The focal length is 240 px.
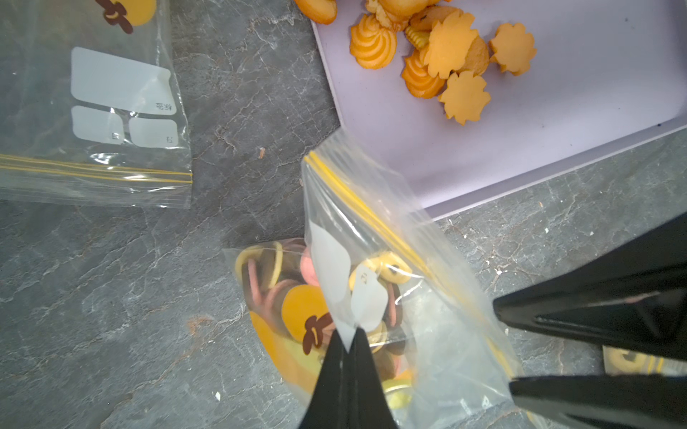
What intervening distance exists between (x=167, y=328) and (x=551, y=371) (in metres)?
0.35

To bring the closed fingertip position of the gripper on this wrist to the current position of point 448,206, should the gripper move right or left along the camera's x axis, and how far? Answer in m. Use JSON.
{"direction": "right", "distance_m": 0.093}

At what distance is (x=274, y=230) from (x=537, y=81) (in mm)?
278

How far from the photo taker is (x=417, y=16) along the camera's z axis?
7.74 inches

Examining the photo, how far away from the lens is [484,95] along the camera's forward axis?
0.21 metres

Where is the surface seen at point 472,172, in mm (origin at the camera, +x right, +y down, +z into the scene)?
(116, -31, 222)

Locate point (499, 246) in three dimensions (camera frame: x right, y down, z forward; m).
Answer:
(0.146, 0.034, 0.228)

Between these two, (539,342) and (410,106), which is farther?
(539,342)

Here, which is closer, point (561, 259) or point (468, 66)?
point (468, 66)

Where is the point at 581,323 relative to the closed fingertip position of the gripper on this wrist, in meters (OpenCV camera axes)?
(0.103, -0.003, 0.010)

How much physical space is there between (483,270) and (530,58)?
184 millimetres

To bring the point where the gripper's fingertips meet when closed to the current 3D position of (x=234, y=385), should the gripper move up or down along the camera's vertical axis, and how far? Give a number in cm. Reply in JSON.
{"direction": "down", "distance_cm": 8.5}

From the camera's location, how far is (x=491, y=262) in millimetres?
227

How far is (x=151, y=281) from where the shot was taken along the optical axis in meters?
0.19

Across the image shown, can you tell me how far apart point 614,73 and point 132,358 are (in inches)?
19.70

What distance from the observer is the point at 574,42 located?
0.24m

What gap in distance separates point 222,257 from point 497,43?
291 millimetres

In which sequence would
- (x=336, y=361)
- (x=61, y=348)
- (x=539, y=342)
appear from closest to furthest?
(x=336, y=361)
(x=61, y=348)
(x=539, y=342)

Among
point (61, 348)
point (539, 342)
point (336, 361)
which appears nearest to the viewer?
point (336, 361)

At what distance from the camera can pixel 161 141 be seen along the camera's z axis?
17.3 cm

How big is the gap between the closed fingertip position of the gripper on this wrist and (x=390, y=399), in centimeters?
4.5

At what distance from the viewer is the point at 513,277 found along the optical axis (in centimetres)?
23.0

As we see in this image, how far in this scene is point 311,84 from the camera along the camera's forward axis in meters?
0.20

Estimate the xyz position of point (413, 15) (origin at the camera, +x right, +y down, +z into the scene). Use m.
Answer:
(0.056, -0.151, 0.199)

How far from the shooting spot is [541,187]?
0.768 feet

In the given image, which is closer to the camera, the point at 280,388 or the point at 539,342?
the point at 280,388

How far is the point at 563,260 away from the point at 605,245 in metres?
0.05
